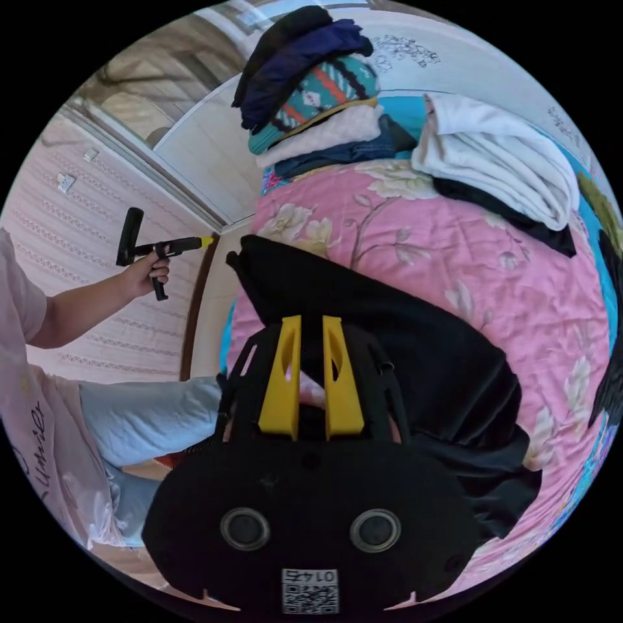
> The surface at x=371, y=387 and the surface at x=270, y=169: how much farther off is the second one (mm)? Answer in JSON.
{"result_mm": 411}
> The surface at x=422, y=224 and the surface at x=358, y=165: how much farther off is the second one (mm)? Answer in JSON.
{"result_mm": 71}
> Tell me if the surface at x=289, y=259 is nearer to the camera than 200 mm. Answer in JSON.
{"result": false}
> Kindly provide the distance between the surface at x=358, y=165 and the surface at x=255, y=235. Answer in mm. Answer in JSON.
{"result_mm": 278}
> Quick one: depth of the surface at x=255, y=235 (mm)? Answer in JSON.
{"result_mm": 358}
